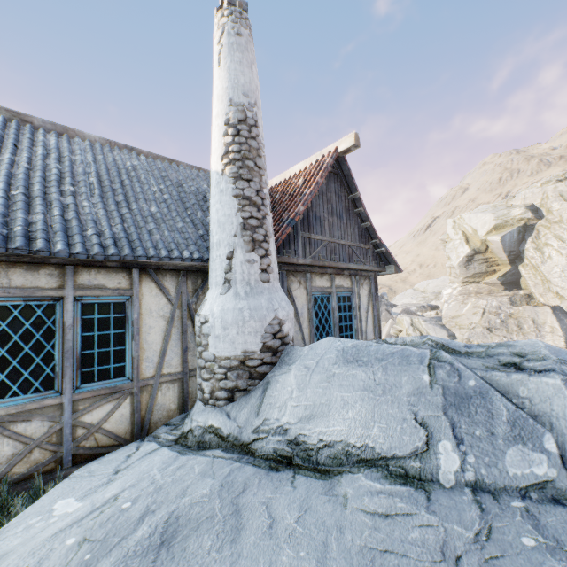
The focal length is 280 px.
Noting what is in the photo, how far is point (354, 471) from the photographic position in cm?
277

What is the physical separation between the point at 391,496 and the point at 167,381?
12.2ft

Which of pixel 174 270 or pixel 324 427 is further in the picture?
pixel 174 270

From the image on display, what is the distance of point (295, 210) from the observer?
5793 mm

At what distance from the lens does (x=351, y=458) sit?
2930mm

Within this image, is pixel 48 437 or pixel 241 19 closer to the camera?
pixel 48 437

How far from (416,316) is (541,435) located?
3128 centimetres

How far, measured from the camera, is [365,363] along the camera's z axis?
3.71 meters

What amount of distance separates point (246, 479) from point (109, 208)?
4.60m

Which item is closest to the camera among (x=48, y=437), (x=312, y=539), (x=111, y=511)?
(x=312, y=539)

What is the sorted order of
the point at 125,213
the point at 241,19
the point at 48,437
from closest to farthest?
the point at 48,437, the point at 125,213, the point at 241,19

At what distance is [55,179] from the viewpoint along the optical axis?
4605 millimetres

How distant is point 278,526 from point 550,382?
2997mm

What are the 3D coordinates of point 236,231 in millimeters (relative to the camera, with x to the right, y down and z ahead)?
(-775, -848, 4637)

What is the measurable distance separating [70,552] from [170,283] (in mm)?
3477

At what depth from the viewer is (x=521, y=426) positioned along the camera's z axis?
266cm

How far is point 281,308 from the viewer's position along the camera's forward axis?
468 centimetres

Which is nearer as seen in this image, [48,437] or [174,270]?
[48,437]

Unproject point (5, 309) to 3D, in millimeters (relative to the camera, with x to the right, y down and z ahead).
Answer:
(-3498, 329, 3570)

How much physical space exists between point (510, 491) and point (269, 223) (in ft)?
14.4

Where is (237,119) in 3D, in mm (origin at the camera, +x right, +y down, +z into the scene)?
(-791, -2849, 4914)

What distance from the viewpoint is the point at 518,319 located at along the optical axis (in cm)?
2586

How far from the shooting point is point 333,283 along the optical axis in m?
6.93
